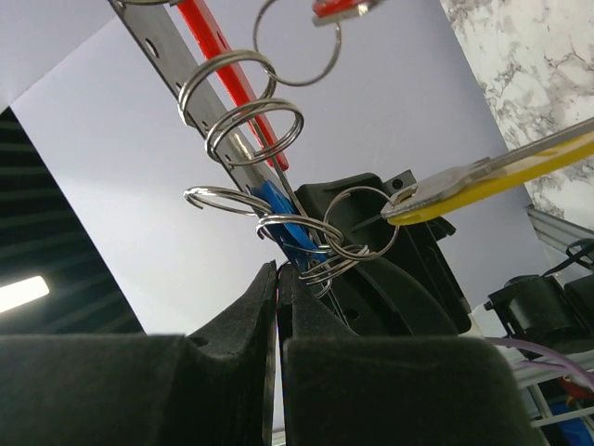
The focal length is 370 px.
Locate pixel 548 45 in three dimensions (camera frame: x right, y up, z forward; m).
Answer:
(0.248, 0.177, 0.357)

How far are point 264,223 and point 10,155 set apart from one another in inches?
109.04

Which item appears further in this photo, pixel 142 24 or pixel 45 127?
pixel 45 127

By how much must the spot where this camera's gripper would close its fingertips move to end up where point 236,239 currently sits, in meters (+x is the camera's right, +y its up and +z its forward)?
(-0.132, -0.014, 0.666)

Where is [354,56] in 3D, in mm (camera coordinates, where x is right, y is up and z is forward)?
(104, 315, 681)

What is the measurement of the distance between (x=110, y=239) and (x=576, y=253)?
94.1 cm

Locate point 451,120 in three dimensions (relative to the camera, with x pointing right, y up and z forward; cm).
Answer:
(27.9, 19.0, 66.4)

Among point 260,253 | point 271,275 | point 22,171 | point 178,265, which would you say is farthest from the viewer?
point 22,171

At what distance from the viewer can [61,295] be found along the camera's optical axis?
6.277 feet

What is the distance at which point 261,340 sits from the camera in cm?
7.3

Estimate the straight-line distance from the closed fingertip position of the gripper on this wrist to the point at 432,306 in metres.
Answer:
0.09

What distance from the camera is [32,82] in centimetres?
85.6

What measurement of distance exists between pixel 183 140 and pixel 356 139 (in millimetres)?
376

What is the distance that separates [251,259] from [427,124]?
45.6 cm

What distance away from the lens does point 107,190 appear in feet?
2.86

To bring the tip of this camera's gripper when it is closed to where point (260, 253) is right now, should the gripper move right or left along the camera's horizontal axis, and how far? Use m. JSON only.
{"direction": "left", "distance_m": 0.078}

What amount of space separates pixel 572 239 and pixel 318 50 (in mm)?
533

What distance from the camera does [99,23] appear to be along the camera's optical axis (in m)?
0.76

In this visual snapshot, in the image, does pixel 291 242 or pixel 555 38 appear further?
pixel 555 38

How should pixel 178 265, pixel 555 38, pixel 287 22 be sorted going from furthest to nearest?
pixel 178 265
pixel 287 22
pixel 555 38

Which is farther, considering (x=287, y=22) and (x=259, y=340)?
(x=287, y=22)

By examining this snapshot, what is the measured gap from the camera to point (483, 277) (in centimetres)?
71.4

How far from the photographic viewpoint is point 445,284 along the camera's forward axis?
0.663 feet

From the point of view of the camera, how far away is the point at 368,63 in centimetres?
67.8

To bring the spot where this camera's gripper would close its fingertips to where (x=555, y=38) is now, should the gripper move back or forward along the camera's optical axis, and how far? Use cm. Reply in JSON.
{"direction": "forward", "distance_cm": 19.3}

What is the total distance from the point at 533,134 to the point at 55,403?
59.0cm

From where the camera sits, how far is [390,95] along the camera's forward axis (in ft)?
2.23
